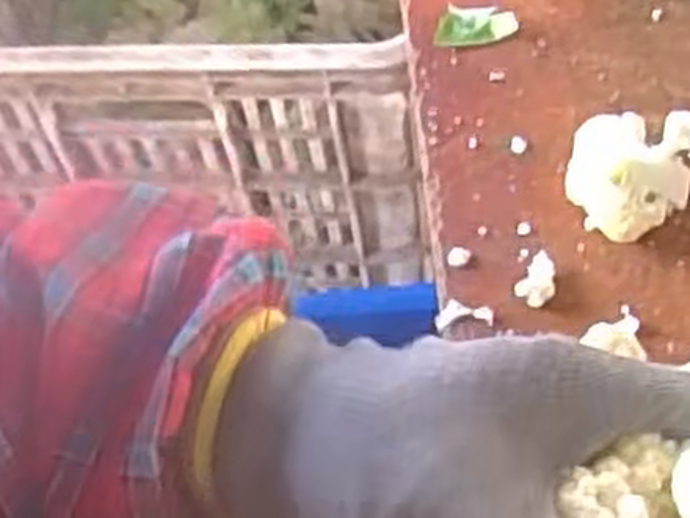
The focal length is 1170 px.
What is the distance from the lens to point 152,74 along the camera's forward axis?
64.5 centimetres

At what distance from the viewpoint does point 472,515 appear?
24.7cm

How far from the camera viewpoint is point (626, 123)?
463 millimetres

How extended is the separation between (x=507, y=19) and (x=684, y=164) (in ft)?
0.37

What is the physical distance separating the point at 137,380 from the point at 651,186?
240mm

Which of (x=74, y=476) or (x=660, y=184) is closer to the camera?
(x=74, y=476)

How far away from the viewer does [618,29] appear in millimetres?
516

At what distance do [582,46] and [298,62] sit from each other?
172 millimetres

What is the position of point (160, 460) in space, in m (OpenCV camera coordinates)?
(-0.042, 0.047, 0.273)

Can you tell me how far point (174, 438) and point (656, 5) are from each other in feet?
1.12

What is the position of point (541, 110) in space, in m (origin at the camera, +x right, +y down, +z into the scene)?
(0.084, -0.063, 0.494)

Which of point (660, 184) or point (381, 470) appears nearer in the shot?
point (381, 470)

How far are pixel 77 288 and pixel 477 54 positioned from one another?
280 millimetres

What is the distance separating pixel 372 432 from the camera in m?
0.26

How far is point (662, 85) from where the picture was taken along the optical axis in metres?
0.49

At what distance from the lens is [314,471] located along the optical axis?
26.6cm

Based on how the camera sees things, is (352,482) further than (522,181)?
No

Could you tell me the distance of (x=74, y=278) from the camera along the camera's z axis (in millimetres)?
288

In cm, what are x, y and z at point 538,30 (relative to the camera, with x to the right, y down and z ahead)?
(8.7, -10.2, 52.3)

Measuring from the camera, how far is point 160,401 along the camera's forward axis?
273 millimetres

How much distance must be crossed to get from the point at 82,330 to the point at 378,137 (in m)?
0.42
